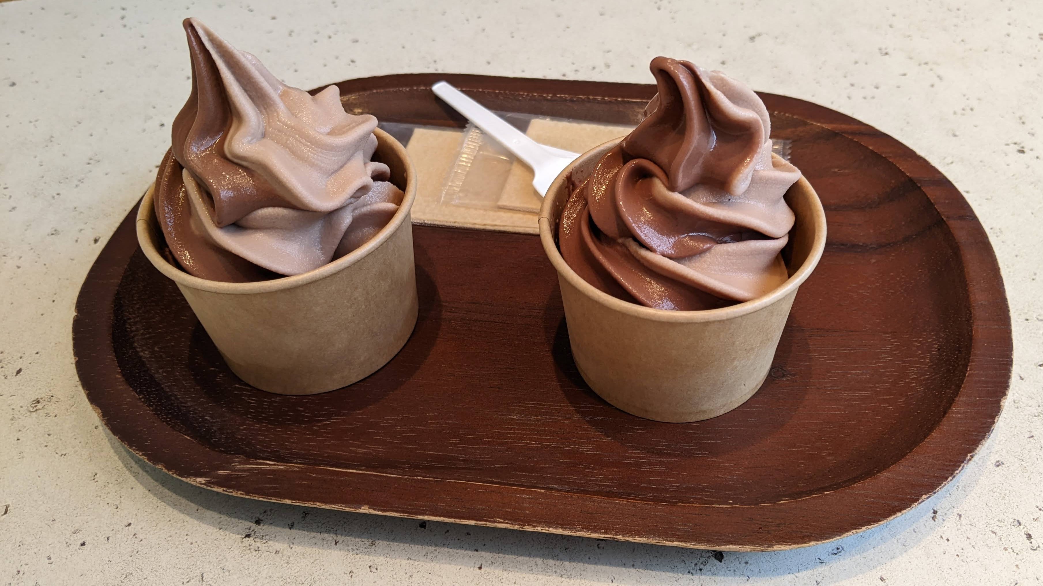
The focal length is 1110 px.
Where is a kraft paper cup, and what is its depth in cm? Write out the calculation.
Position in the image: (677, 340)
Edges: (568, 325), (785, 319)
Span in the image = sqrt((785 - 568)^2 + (325 - 319)^2) = 217 px
Physical span ≈ 7.0 cm
Depth = focal length * physical span / span in the image = 1110 * 7.0 / 217 = 35.8 cm
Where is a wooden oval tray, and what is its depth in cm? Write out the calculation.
Position in the image: (526, 395)
Edges: (88, 395), (1007, 344)
Span in the image = sqrt((1007 - 88)^2 + (395 - 344)^2) = 920 px
Physical span ≈ 31.9 cm
Depth = focal length * physical span / span in the image = 1110 * 31.9 / 920 = 38.5 cm
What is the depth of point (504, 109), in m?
0.501
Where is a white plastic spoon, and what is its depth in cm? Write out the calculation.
Position in the image: (510, 138)
Edges: (435, 83), (559, 173)
Span in the image = sqrt((559 - 435)^2 + (173 - 83)^2) = 153 px
Physical span ≈ 6.5 cm
Depth = focal length * physical span / span in the image = 1110 * 6.5 / 153 = 47.2 cm
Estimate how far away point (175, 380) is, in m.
0.399
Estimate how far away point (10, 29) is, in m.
0.656
